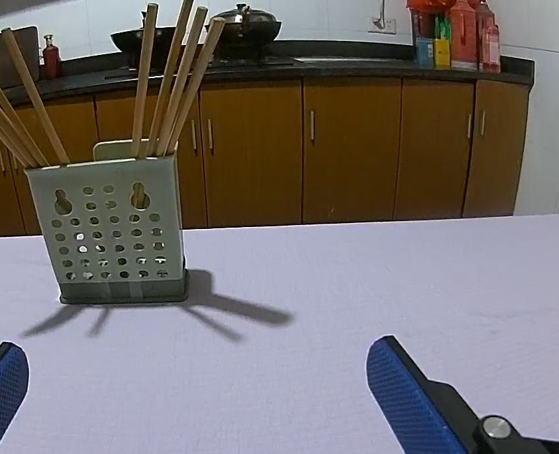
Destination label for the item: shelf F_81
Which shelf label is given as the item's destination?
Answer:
The item should go to shelf F_81.
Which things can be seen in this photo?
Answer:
A holder with wooden chopsticks, a pale tabletop, brown cabinets, a dark counter, cookware, some bottles and blue-and-black gripper fingers.
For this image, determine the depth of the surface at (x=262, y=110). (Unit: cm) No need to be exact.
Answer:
148 centimetres
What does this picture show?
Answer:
A kitchen scene seen from a gripper, with a perforated holder of wooden sticks on a pale tabletop and brown cabinets under a dark counter behind it.
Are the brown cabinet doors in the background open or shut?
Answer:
The cabinet doors are shut.
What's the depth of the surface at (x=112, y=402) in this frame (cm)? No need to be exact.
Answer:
26 centimetres
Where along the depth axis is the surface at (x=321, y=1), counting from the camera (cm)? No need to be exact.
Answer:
187 centimetres
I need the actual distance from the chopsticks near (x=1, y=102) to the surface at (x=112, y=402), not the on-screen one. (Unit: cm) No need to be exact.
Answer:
25 centimetres
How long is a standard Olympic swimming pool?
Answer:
A standard Olympic swimming pool is 50 metres long.
